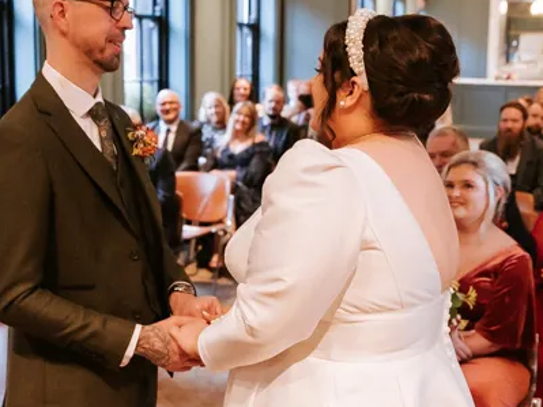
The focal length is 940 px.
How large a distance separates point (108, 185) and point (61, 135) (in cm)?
15

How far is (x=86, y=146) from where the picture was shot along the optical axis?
2.07 metres

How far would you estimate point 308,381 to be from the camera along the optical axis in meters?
1.81

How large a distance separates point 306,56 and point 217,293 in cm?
560

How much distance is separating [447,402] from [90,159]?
36.1 inches

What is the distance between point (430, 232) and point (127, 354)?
704mm

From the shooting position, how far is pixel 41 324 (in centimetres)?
198

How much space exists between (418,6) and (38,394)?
15.9 m

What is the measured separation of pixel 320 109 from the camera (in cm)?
186

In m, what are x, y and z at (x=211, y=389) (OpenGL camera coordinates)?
(-0.30, -0.93, -4.66)

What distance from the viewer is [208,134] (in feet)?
24.6

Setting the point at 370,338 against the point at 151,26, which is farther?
the point at 151,26

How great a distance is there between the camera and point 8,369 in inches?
83.0

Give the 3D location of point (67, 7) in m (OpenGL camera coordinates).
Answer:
(-0.44, 0.43, -2.04)

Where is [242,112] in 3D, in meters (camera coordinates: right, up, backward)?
(-0.21, 0.68, -6.94)

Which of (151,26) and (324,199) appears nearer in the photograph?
(324,199)

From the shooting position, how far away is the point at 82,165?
2.05m

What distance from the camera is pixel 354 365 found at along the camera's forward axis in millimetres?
1792

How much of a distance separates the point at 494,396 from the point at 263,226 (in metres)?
1.56

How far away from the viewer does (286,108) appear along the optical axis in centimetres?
858
